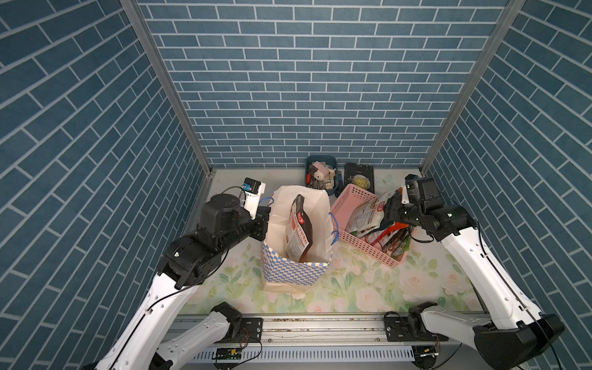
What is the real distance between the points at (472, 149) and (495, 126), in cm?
12.6
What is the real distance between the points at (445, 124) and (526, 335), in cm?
91.0
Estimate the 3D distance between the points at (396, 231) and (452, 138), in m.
0.557
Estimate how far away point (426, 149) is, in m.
1.189
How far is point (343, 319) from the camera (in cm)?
78.7
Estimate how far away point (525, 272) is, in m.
0.691
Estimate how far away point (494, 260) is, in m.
0.441
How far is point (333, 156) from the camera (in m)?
1.222
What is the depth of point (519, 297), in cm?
40.3
